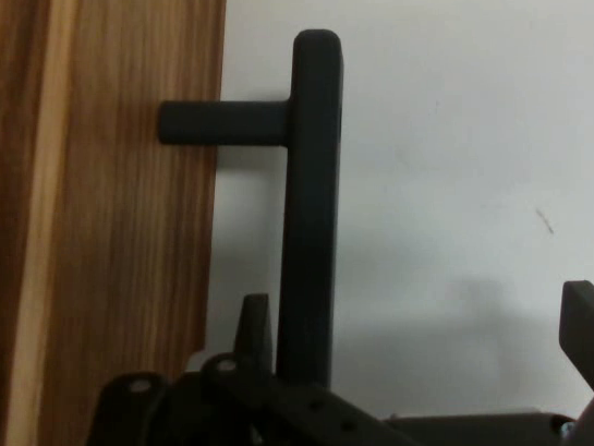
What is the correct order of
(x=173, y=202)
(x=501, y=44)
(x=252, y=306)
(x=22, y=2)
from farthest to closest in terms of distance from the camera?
(x=501, y=44)
(x=173, y=202)
(x=252, y=306)
(x=22, y=2)

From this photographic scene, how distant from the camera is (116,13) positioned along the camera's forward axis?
0.162 meters

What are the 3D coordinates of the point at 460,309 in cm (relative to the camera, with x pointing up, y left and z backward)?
(-3.0, -5.7, -23.0)

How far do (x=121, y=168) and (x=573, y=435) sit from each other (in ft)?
0.392

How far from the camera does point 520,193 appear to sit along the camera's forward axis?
23.3 centimetres

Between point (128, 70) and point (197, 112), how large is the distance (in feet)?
0.090

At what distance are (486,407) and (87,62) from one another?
0.166 metres

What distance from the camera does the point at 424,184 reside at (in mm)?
240

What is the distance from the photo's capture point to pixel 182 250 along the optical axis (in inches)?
8.58

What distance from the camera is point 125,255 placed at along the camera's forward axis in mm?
172

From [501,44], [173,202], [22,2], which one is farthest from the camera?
[501,44]

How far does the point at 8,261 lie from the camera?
0.427ft

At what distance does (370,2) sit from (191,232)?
0.113 m

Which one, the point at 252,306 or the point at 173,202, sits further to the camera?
the point at 173,202

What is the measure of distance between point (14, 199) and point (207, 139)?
0.071 meters

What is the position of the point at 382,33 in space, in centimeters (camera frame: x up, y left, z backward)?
(7.3, -3.2, -25.3)

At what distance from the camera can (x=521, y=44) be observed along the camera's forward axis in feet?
0.795

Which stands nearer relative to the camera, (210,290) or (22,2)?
(22,2)

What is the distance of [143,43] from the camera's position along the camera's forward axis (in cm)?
18.1

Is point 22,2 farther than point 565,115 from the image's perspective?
No

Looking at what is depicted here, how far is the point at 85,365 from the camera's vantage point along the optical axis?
15.2 cm

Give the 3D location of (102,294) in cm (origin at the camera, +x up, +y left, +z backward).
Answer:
(-1.7, 4.7, -16.0)

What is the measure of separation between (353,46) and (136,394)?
17.2 cm
